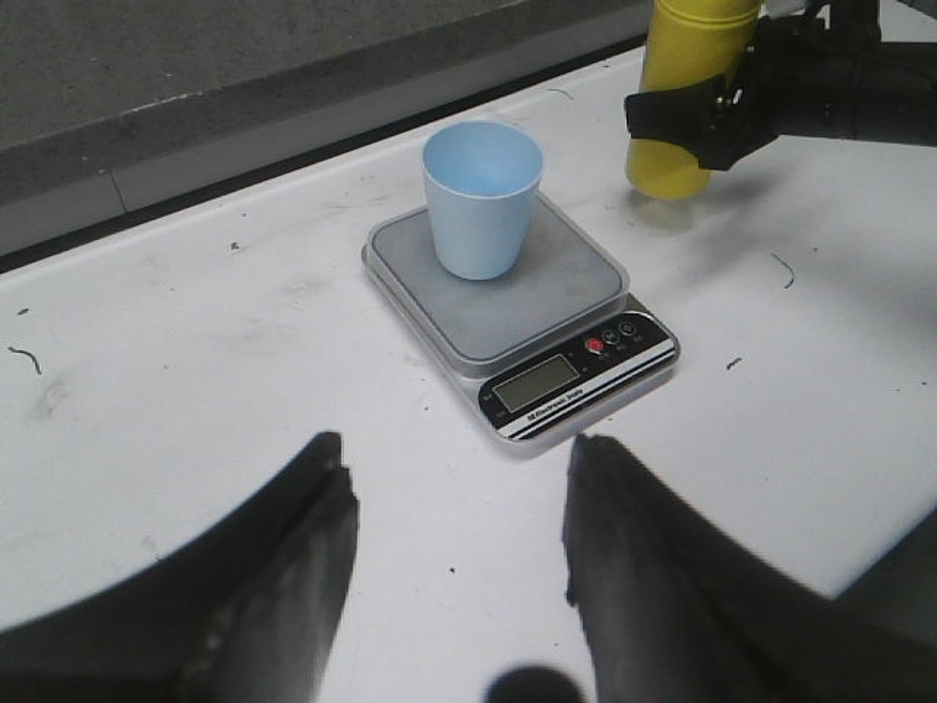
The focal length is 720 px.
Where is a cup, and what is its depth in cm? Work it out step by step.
Pixel: (483, 167)
Edge pixels: (483, 122), (483, 279)
Span in pixels = 279 - 122 = 157 px
Physical span ≈ 10.0 cm
Distance from the camera = focal length * physical span / span in pixels = 720 * 10.0 / 157 = 45.9 cm
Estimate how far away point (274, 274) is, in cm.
53.0
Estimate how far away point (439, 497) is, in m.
0.417
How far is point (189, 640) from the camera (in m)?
0.065
